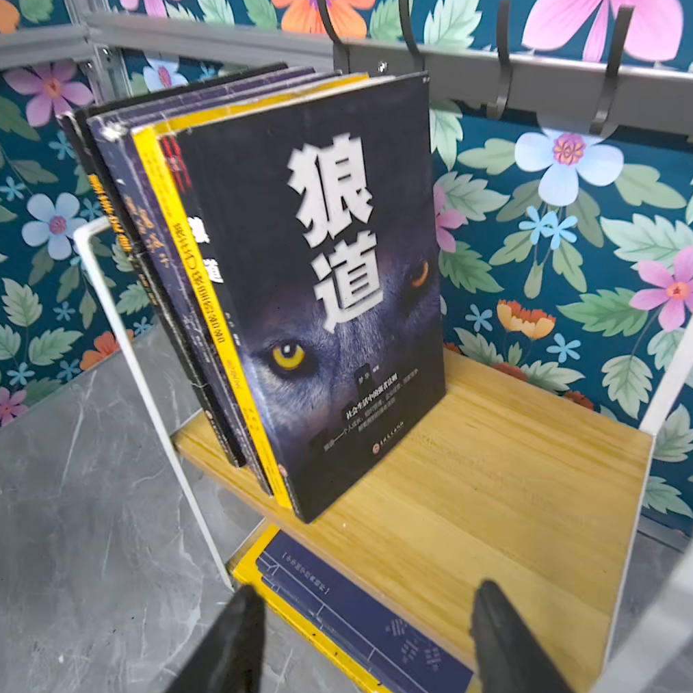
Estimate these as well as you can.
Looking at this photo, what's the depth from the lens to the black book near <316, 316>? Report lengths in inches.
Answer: Its depth is about 10 in.
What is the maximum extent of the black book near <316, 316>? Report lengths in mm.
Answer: About 213 mm, I think.
